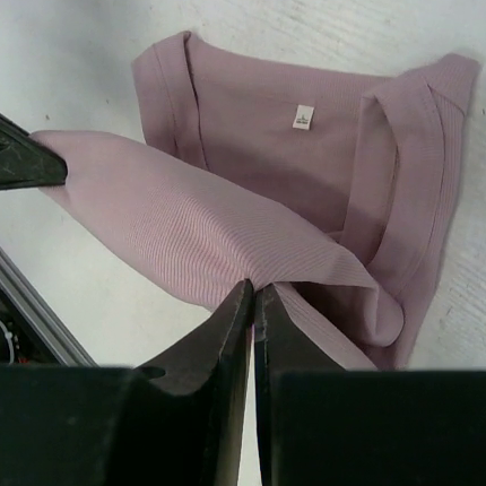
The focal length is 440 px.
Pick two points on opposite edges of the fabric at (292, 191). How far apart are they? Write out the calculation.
True size ≈ 22.7 cm
Endpoints: (55, 150), (449, 219)
Apparent size = sqrt((449 - 55)^2 + (219 - 150)^2) = 400 px
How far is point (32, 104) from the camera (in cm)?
47.2
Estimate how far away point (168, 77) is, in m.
0.33
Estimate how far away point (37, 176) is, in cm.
25.8
